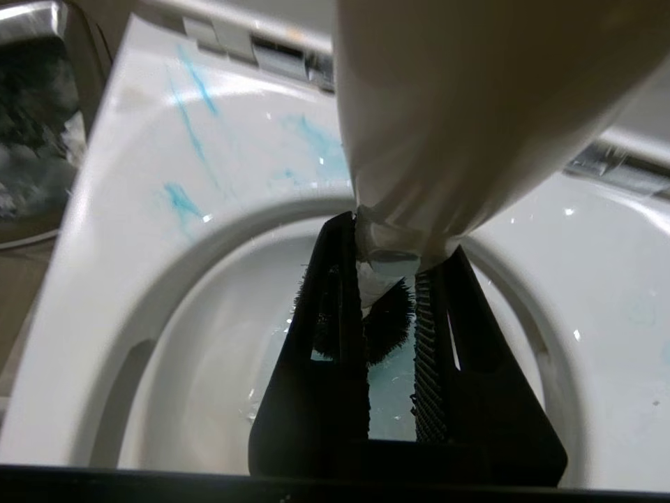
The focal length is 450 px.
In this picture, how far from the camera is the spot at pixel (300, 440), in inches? 2.8 inches
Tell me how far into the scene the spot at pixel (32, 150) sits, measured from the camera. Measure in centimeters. 46.3 centimeters
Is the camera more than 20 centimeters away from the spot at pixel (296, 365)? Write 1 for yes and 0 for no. 0
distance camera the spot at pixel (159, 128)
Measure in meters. 0.260 meters
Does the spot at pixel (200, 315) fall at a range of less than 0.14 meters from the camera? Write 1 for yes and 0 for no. 0
